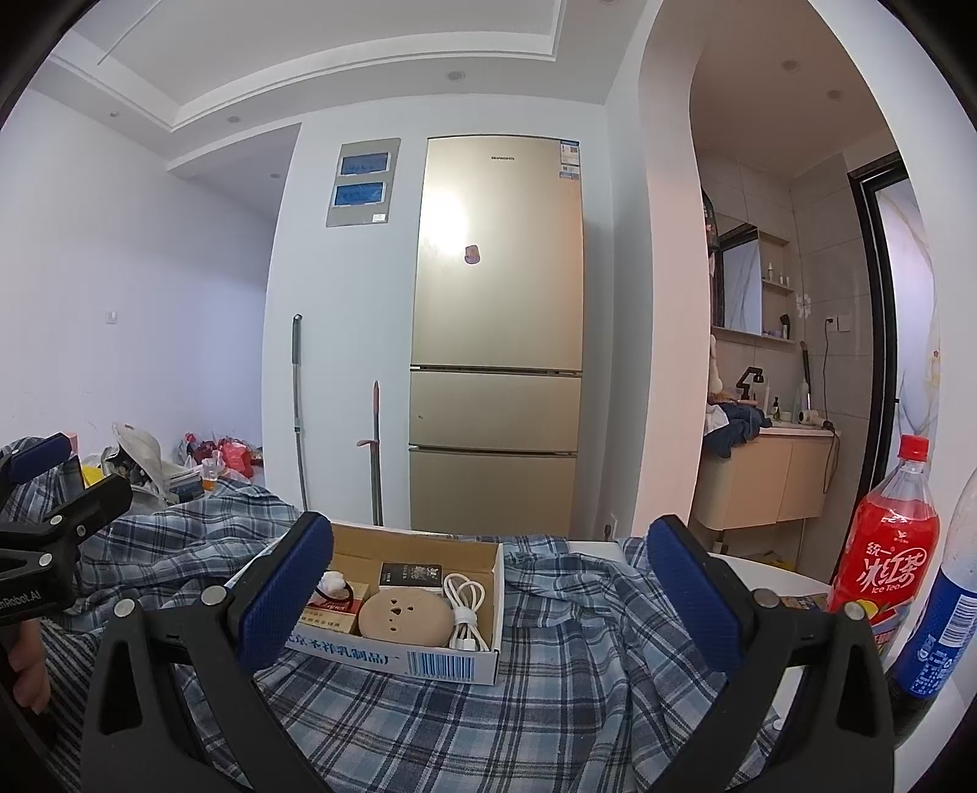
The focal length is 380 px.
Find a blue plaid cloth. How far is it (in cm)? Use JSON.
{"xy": [602, 689], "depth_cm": 22.0}
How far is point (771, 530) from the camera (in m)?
1.61
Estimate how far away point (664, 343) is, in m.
1.16
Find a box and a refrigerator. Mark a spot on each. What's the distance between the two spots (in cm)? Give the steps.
Box: pixel (361, 549), depth: about 40.7 cm
Refrigerator: pixel (496, 354), depth: about 111.2 cm
Offset across the image: about 37.3 cm
Depth offset = 111.2 - 40.7 = 70.5 cm
Distance = sqrt(offset across the image^2 + depth offset^2) = sqrt(37.3^2 + 70.5^2) = 79.8 cm
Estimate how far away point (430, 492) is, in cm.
116.1
